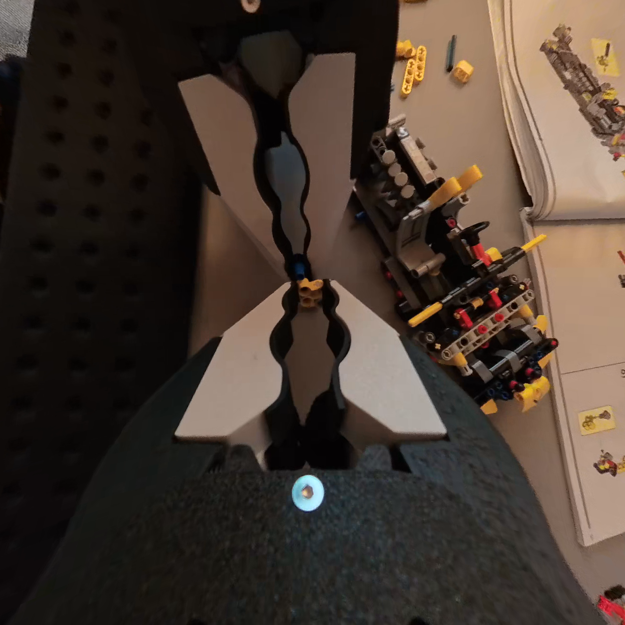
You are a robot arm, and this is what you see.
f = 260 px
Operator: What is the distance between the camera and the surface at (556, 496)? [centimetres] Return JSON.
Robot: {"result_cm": 20.6}
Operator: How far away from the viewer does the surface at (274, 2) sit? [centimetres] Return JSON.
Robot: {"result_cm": 8.0}
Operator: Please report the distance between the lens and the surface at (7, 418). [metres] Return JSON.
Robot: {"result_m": 0.137}
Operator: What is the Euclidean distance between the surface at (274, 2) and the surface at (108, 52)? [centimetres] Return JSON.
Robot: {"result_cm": 15.1}
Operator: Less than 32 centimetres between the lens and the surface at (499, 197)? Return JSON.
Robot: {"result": true}
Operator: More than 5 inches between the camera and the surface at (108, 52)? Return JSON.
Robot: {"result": true}
